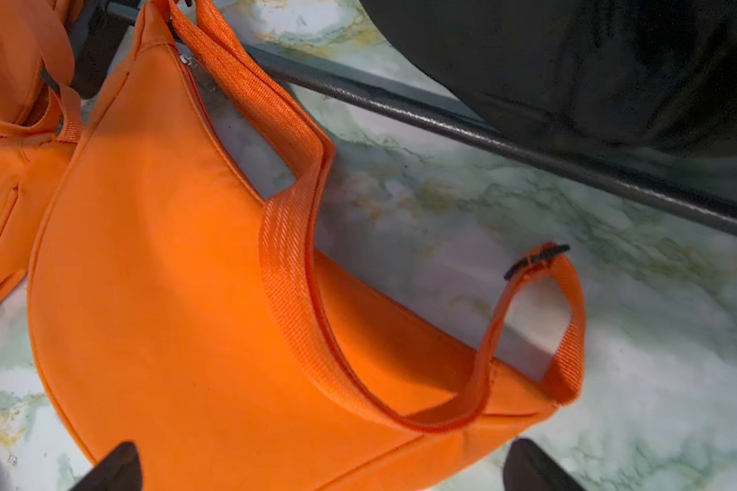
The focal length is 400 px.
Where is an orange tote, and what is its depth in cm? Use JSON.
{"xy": [292, 400], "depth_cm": 19.9}
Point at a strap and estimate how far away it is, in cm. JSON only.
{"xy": [263, 101], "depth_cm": 25.4}
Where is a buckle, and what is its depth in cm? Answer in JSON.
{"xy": [556, 250], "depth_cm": 20.3}
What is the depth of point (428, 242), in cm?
22.7
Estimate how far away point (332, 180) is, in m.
0.251
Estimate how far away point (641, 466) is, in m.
0.182
